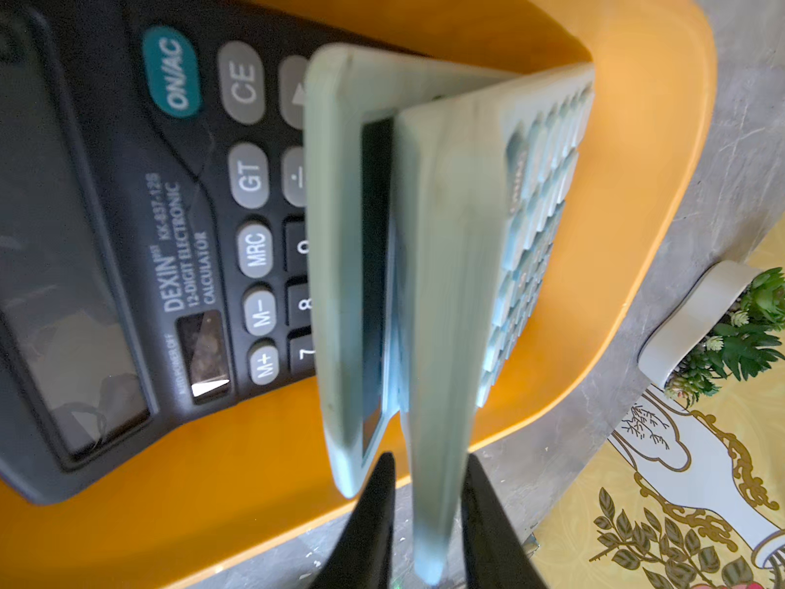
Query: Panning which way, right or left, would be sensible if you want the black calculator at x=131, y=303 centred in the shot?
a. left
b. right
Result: a
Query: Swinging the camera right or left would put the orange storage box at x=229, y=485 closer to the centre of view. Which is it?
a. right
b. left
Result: b
